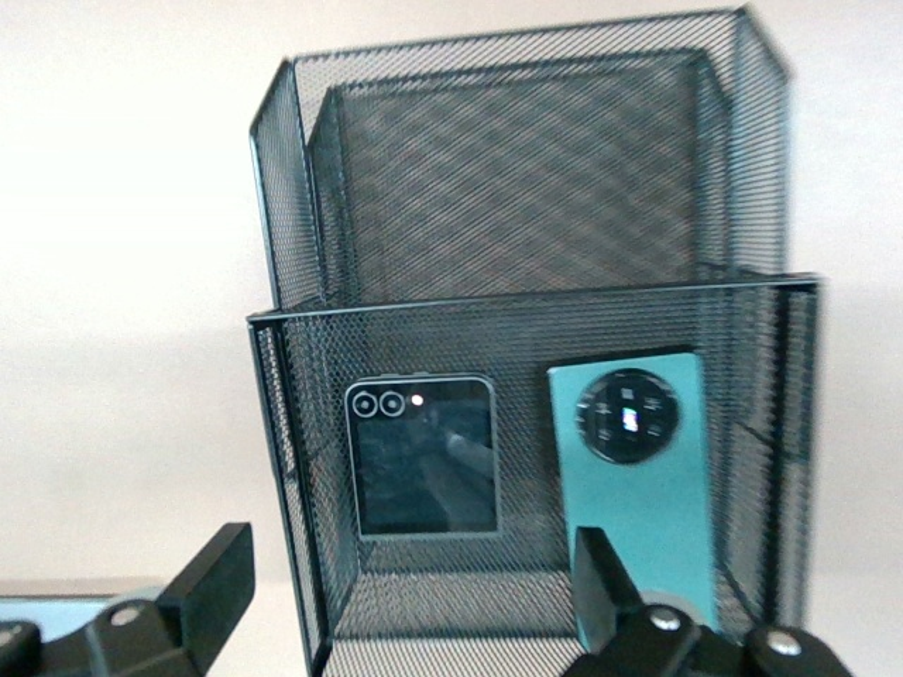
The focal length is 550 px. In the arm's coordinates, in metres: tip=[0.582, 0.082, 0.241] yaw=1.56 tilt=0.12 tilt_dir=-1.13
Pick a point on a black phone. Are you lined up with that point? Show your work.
Black phone: pixel (423, 456)
Where the gripper would land: (453, 429)
Offset right in the picture ~ -0.014 m
Offset up in the picture ~ -0.014 m
Picture right, in the arm's axes = (cos(yaw), sin(yaw)) = (cos(1.56), sin(1.56)) = (0.011, 1.000)
Picture up, in the arm's axes = (-sin(yaw), cos(yaw)) = (-1.000, 0.011)
Move = offset right * picture right + offset up * picture up = -0.014 * (0.011, 1.000) + (-0.014) * (-1.000, 0.011) = (0.014, -0.014) m
Goal = tip + move = (0.582, 0.082) + (0.014, -0.014) = (0.596, 0.068) m
Length of the move = sqrt(0.014**2 + (-0.014)**2) = 0.01980 m
Lined up (within 0.02 m)? 0.01980 < 0.02, so yes
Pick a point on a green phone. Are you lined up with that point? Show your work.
Green phone: pixel (641, 481)
Where the gripper would land: (453, 429)
Offset right in the picture ~ 0.088 m
Offset up in the picture ~ -0.022 m
Picture right, in the arm's axes = (cos(yaw), sin(yaw)) = (cos(1.56), sin(1.56)) = (0.011, 1.000)
Picture up, in the arm's axes = (-sin(yaw), cos(yaw)) = (-1.000, 0.011)
Move = offset right * picture right + offset up * picture up = 0.088 * (0.011, 1.000) + (-0.022) * (-1.000, 0.011) = (0.023, 0.088) m
Goal = tip + move = (0.582, 0.082) + (0.023, 0.088) = (0.605, 0.170) m
Length of the move = sqrt(0.023**2 + 0.088**2) = 0.091 m
Lined up (within 0.02 m)? 0.091 >= 0.02, so no
